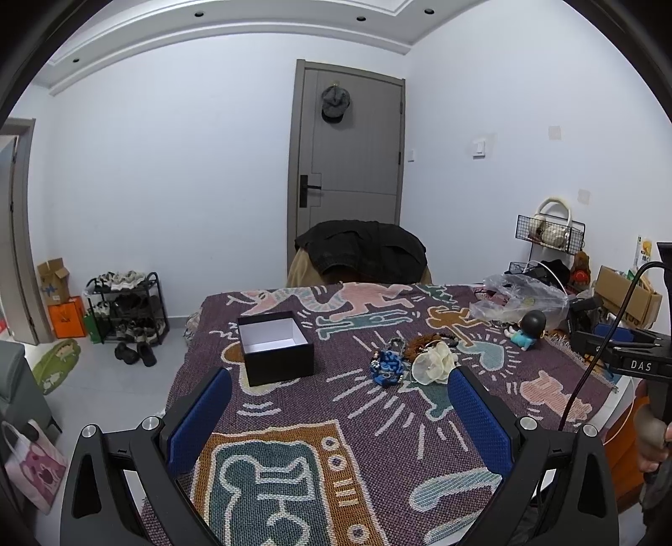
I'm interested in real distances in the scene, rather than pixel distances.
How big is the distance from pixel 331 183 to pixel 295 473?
1.831 meters

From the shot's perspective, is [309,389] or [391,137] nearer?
[309,389]

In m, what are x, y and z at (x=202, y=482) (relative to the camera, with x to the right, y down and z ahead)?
(-0.144, 0.202, 0.191)

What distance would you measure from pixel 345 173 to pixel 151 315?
175.5cm

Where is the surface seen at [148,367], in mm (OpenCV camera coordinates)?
(-1253, 498, 1324)

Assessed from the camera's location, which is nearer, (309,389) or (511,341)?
(309,389)

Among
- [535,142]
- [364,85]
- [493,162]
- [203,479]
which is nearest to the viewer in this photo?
[203,479]

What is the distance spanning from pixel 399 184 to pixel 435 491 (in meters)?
2.064

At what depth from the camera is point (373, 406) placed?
330mm

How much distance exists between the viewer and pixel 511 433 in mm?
60

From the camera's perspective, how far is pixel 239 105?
4.464 ft

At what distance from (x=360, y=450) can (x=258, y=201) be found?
5.705 feet

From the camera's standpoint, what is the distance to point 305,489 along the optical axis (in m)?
0.206

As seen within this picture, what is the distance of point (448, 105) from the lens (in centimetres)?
120.3

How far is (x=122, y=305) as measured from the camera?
1.400 m

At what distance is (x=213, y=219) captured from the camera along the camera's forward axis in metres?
1.625

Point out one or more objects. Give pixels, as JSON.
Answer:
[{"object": "open black box", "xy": [275, 347]}]

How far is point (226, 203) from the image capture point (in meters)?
1.614
